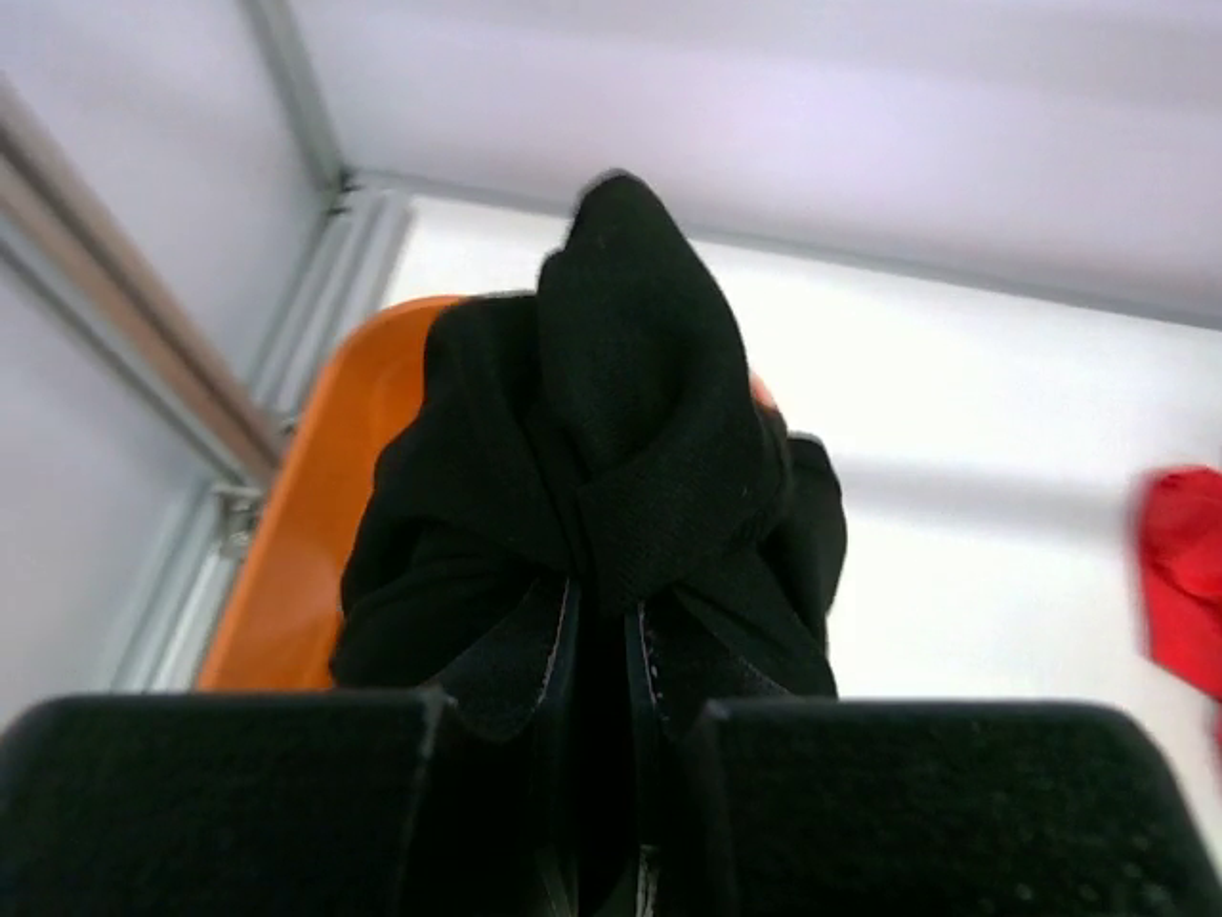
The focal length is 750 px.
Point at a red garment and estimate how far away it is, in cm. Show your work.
Location: (1180, 505)
Edges: (1179, 470), (1179, 677)
Span in pixels = 677 - 470 = 207 px
Physical span ≈ 16.7 cm
Distance from the camera = focal length × physical span / span in pixels = 750 × 16.7 / 207 = 60.5 cm
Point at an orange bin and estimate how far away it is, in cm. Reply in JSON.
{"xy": [277, 629], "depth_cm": 41.8}
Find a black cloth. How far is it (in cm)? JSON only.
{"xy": [592, 440], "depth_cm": 12.8}
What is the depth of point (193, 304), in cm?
56.6
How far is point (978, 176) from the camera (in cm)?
62.5
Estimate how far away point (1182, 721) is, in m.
0.547
